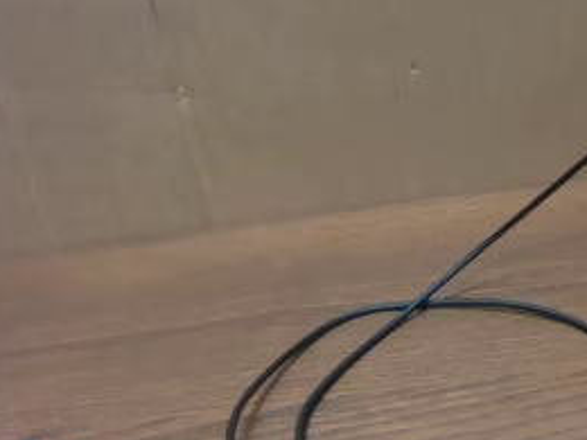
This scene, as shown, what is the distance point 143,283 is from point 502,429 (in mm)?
331

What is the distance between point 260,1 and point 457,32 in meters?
0.156

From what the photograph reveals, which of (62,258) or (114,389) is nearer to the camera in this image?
(114,389)

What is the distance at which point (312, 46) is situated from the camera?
0.595 m

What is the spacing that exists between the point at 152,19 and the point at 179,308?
0.230 m

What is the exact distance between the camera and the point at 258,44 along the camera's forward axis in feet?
1.972

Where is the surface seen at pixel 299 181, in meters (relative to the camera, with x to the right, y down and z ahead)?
(0.007, -0.033, 0.644)

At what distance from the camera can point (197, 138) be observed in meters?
0.642

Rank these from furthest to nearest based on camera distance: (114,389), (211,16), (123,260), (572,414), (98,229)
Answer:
(98,229)
(123,260)
(211,16)
(114,389)
(572,414)

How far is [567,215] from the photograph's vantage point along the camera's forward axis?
1.785ft

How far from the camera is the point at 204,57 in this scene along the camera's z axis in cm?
61.2

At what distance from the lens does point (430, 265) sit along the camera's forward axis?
524mm

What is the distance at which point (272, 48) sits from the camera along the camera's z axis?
601 mm

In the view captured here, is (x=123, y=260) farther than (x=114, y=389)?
Yes

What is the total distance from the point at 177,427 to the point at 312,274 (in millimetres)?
167

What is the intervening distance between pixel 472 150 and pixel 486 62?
0.249 feet

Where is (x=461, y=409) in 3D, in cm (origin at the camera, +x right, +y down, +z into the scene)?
(8.8, 9.9, 37.5)

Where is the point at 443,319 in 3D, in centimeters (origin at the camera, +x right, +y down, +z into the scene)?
(9.5, 6.3, 45.6)

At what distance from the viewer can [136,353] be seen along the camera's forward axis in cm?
50.5

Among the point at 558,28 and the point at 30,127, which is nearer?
the point at 558,28

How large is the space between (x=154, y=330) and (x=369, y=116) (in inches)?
9.44

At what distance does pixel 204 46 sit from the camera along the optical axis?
0.609 m

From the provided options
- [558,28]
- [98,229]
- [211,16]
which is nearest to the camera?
[558,28]
